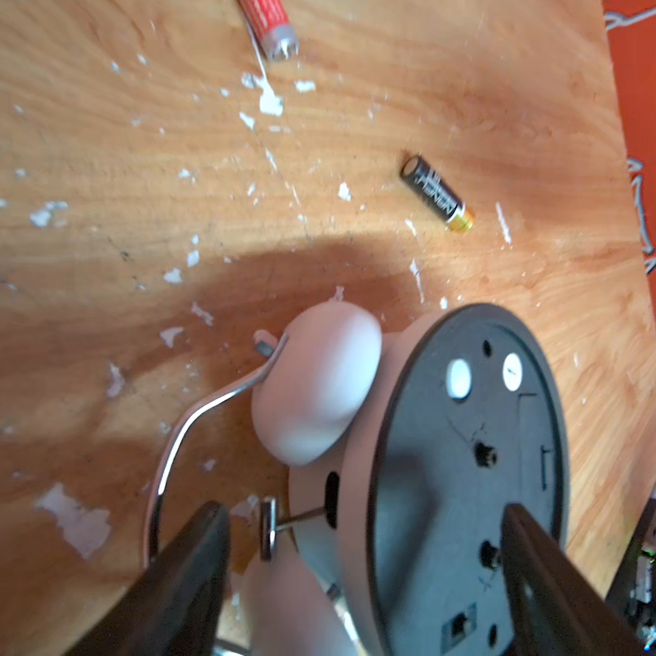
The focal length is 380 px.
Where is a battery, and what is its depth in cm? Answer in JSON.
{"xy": [419, 175], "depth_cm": 18.5}
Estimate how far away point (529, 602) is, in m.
0.066
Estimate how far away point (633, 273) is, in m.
0.469
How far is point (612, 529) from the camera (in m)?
0.336
